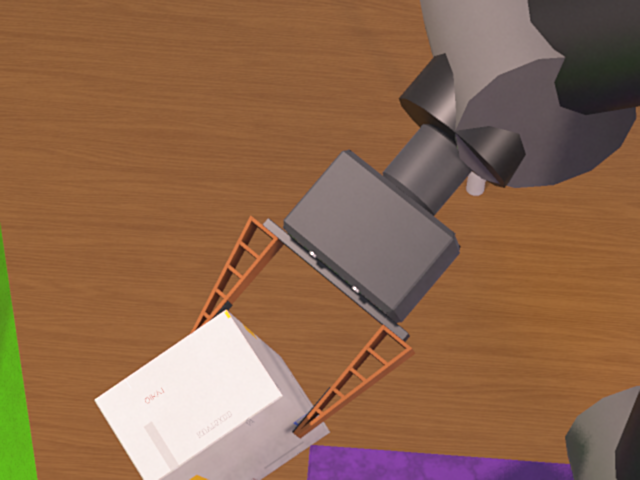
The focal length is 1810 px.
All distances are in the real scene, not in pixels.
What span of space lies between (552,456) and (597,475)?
1.327m

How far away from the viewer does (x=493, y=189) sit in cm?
288.0

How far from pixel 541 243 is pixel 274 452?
1.740 metres

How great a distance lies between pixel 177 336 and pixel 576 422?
1.448 metres

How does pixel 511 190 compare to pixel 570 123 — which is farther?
pixel 511 190

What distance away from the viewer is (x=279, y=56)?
3068 millimetres

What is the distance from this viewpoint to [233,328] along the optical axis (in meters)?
1.011

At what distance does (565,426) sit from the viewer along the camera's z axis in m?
2.579

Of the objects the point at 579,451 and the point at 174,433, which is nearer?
the point at 174,433

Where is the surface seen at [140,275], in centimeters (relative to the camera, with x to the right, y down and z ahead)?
(-27.1, 5.4, 273.6)

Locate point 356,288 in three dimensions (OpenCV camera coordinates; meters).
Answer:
(0.022, 0.029, 1.074)

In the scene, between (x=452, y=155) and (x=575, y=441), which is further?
(x=575, y=441)

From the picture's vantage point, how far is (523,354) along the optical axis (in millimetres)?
2662

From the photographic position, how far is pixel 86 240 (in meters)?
2.779

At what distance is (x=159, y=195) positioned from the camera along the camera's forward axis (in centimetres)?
284.6

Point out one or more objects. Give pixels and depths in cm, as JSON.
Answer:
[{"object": "box", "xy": [211, 408], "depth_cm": 100.3}]

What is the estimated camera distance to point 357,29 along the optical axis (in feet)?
10.235

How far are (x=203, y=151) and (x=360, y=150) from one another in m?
0.253
